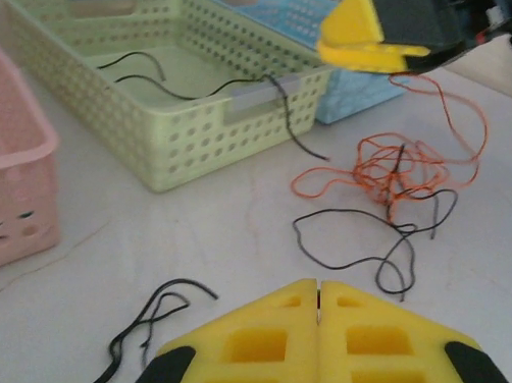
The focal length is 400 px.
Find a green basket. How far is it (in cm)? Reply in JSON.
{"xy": [171, 141], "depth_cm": 29.4}
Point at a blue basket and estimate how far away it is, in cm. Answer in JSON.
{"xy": [283, 6], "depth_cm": 68.5}
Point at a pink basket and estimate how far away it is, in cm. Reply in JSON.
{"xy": [21, 139], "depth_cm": 28.0}
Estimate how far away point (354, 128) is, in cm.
47.3
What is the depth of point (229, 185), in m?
0.346
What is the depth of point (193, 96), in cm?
45.7
